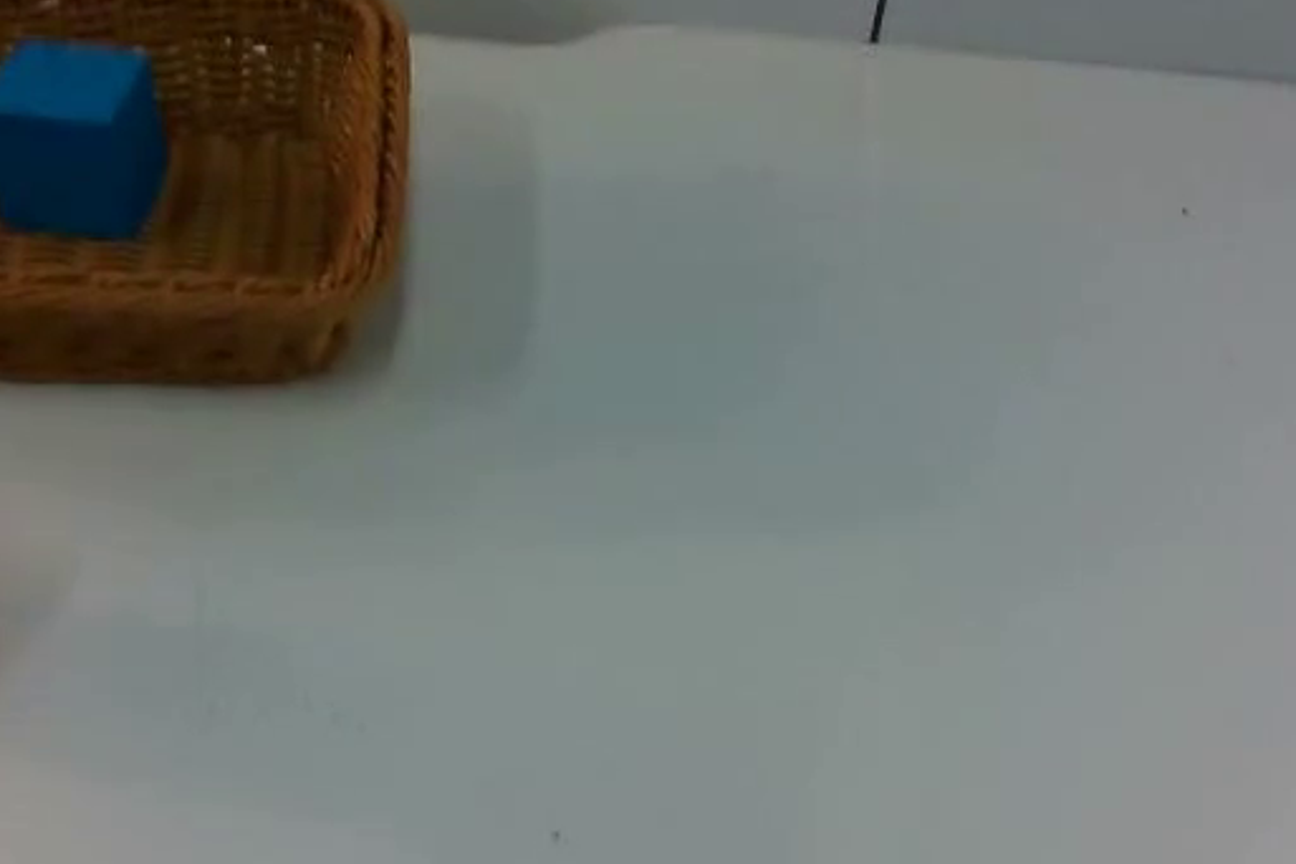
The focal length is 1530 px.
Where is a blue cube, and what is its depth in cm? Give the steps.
Pixel: (69, 125)
Opposite edges: (69, 44), (69, 233)
Span in the image = 233 - 44 = 189 px
Actual span ≈ 6.8 cm
Distance = focal length * actual span / span in the image = 1530 * 6.8 / 189 = 55.0 cm
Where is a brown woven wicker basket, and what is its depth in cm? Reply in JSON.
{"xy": [266, 246], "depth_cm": 58.8}
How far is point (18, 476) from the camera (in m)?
0.526
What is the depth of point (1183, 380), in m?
0.585
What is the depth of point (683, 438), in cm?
55.4
